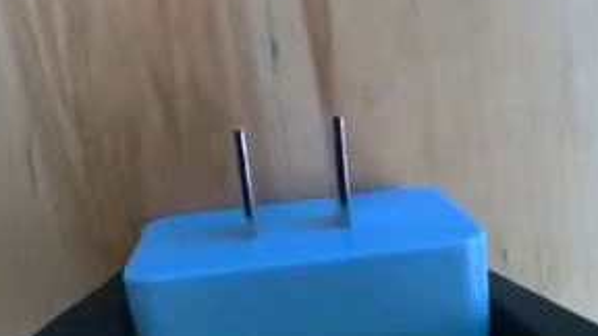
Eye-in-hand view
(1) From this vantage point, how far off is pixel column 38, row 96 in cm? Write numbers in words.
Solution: ten centimetres
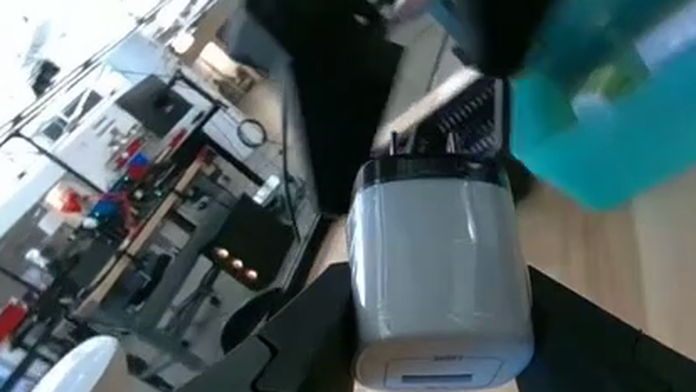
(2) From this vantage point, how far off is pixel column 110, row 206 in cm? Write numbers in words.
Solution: three hundred forty-six centimetres
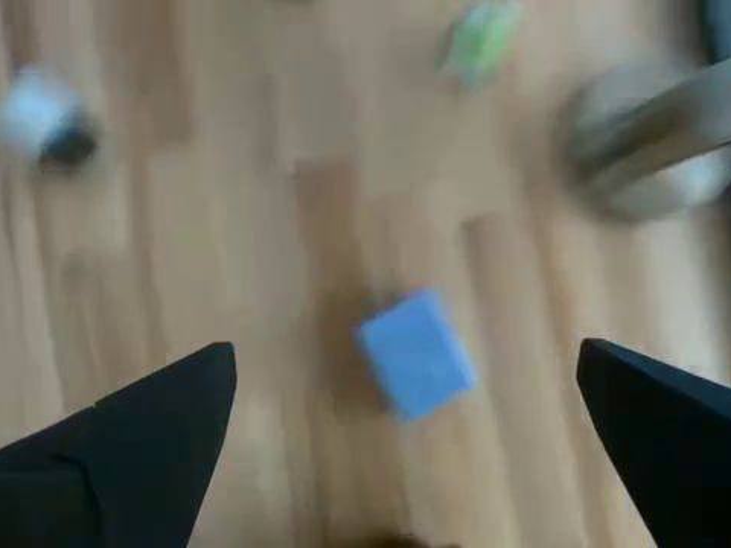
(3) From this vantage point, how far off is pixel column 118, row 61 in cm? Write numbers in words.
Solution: twenty-six centimetres
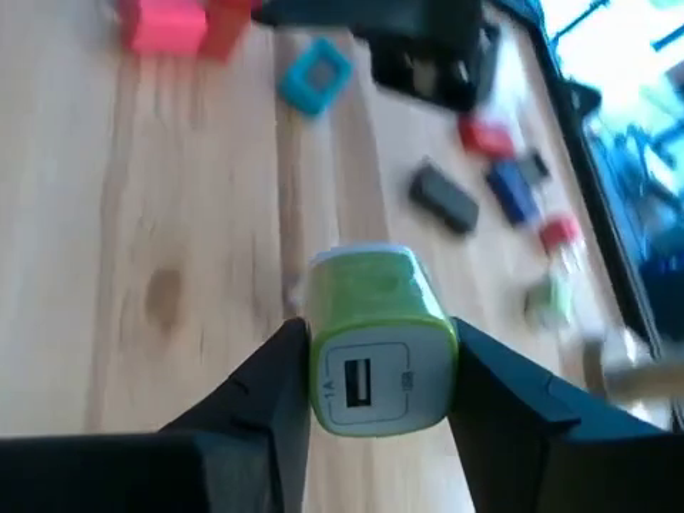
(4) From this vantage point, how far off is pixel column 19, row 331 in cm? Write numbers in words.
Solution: nineteen centimetres
